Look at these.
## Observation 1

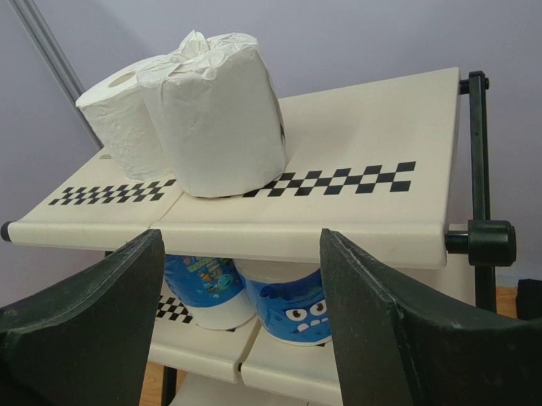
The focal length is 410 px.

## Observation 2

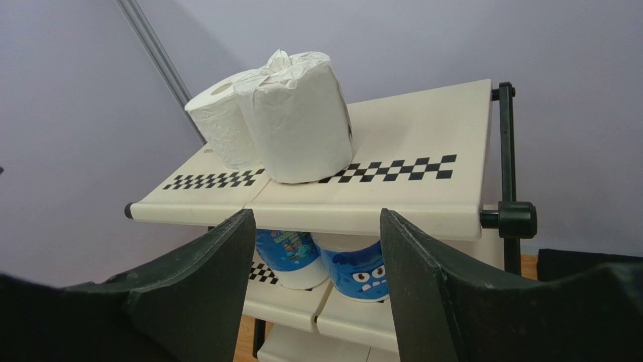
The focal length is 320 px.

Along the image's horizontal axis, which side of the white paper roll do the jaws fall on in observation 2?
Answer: right
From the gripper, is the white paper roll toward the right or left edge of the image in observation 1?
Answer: left
